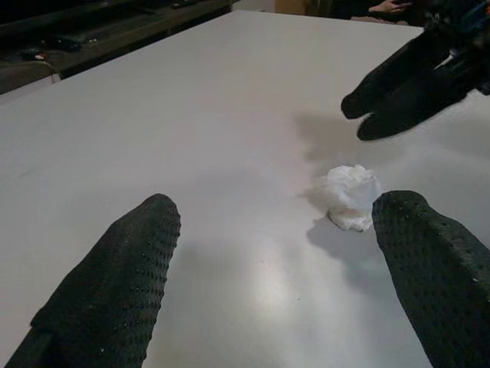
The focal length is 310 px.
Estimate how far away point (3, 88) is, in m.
0.779
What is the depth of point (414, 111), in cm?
19.5
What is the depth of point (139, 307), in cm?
6.8
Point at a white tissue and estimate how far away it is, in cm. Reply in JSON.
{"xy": [349, 189], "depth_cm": 24.1}
